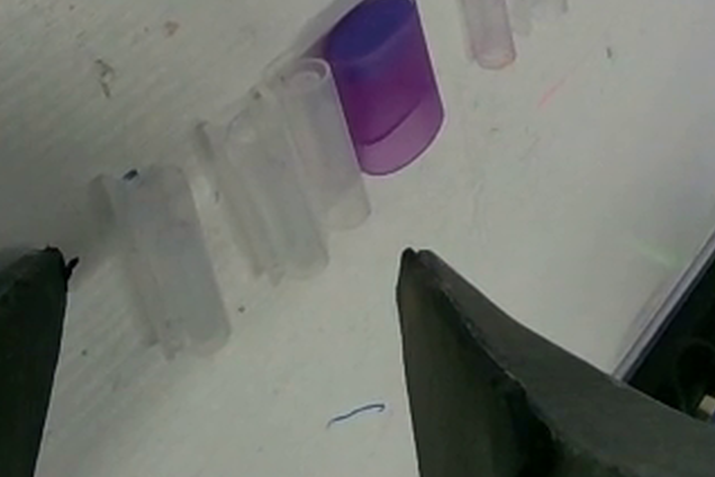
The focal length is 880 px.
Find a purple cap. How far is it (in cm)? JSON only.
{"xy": [378, 57], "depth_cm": 17.5}
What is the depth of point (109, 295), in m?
0.163
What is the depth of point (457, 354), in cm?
10.6
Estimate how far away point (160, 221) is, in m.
0.166
